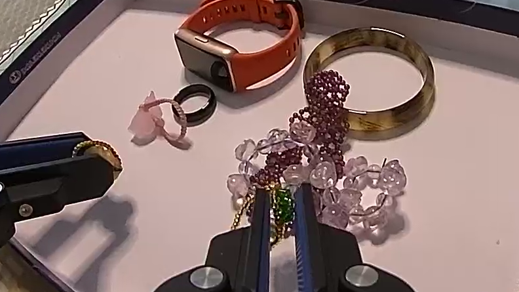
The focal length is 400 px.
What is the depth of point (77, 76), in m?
0.239
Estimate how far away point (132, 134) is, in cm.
19.6
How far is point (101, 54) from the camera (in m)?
0.250
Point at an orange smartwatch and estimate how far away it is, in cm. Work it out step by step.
Position in the image: (208, 57)
Edge pixels: (179, 53), (303, 28)
Apparent size = sqrt((303 - 179)**2 + (53 - 28)**2) = 126 px
Actual size ~ 6.6 cm
Distance = focal length * actual size / apparent size = 400 * 6.6 / 126 = 21.0 cm
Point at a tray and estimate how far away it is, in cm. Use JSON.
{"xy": [503, 202], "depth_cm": 13.7}
